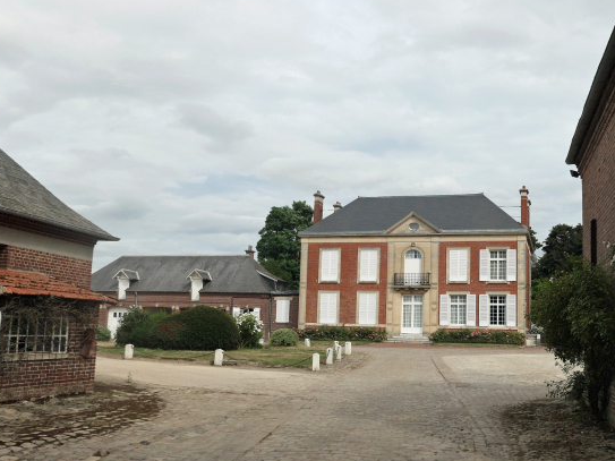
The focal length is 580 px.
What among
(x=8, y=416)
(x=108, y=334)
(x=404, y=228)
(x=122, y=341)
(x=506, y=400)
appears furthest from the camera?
(x=404, y=228)

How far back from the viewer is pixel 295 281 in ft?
170

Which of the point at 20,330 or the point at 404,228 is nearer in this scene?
the point at 20,330

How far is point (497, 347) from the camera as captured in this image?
3059 cm

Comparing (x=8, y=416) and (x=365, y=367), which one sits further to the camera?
(x=365, y=367)

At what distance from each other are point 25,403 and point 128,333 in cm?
1557

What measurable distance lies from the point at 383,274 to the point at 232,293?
386 inches

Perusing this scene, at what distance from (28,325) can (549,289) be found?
842 cm

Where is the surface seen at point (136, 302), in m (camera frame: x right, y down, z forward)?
(-11.43, 4.88, 39.20)

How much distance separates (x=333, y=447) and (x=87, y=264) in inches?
303

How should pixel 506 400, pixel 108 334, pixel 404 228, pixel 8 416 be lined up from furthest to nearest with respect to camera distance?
pixel 404 228
pixel 108 334
pixel 506 400
pixel 8 416

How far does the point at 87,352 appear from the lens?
11.2 meters

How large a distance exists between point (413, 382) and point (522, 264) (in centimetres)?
2167

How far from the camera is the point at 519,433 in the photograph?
26.4 ft

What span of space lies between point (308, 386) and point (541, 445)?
23.9 feet

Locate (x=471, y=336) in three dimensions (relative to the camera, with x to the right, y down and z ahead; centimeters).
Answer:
(960, 623, 3358)

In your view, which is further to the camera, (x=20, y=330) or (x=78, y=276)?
(x=78, y=276)

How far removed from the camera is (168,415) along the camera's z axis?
951 cm

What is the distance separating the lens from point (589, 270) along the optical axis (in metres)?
8.29

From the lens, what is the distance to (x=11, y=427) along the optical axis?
788cm

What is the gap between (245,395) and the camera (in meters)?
12.0

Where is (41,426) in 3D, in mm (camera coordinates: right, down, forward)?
(-3689, 2722, 8069)

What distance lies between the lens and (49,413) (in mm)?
8995
